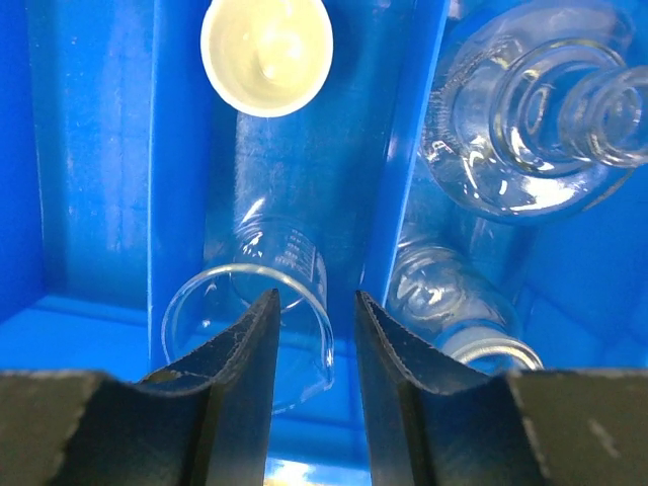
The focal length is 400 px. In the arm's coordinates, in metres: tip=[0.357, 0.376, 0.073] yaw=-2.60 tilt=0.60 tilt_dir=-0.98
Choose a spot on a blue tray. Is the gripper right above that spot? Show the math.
Blue tray: pixel (91, 152)
Spot straight below the gripper: (321, 260)
Gap right in the picture ≈ -0.108 m
Gap up in the picture ≈ 0.053 m
Picture right, in the arm's axes = (cos(yaw), sin(yaw)) = (cos(-2.60), sin(-2.60)) = (-0.857, -0.516)
Picture up, in the arm's axes = (-sin(yaw), cos(yaw)) = (0.516, -0.857)
Move = gap right * picture right + gap up * picture up = -0.108 * (-0.857, -0.516) + 0.053 * (0.516, -0.857) = (0.120, 0.010) m
Goal = tip + move = (0.357, 0.376) + (0.120, 0.010) = (0.477, 0.386) m
Distance to move = sqrt(0.120^2 + 0.010^2) = 0.120 m
Lined up (within 0.02 m)? 0.120 >= 0.02, so no
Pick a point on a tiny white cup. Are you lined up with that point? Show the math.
Tiny white cup: pixel (266, 51)
Spot straight below the gripper: (321, 260)
Gap right in the picture ≈ -0.021 m
Gap up in the picture ≈ 0.093 m
Picture right, in the arm's axes = (cos(yaw), sin(yaw)) = (cos(-2.60), sin(-2.60)) = (-0.857, -0.516)
Picture up, in the arm's axes = (-sin(yaw), cos(yaw)) = (0.516, -0.857)
Move = gap right * picture right + gap up * picture up = -0.021 * (-0.857, -0.516) + 0.093 * (0.516, -0.857) = (0.066, -0.069) m
Goal = tip + move = (0.357, 0.376) + (0.066, -0.069) = (0.423, 0.307) m
Distance to move = sqrt(0.066^2 + (-0.069)^2) = 0.095 m
Lined up (within 0.02 m)? 0.095 >= 0.02, so no
